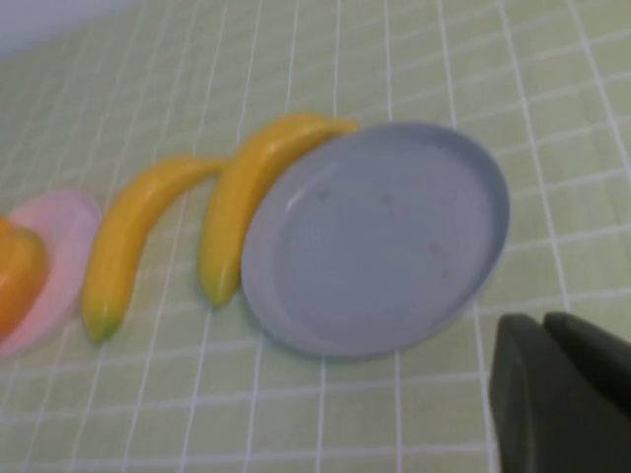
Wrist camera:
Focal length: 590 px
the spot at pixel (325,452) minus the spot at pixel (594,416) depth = 26.2 centimeters
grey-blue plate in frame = Y
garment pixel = Not in view
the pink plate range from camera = 52.6 centimeters
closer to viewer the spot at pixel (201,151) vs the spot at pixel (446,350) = The spot at pixel (446,350)
